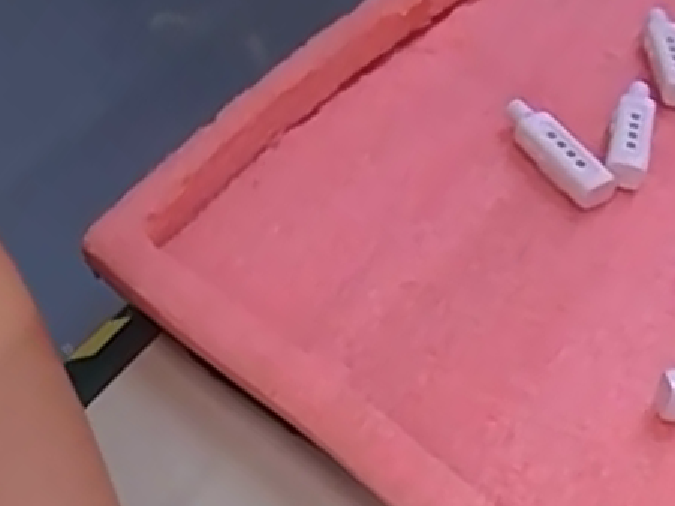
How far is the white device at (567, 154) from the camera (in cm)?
40.0
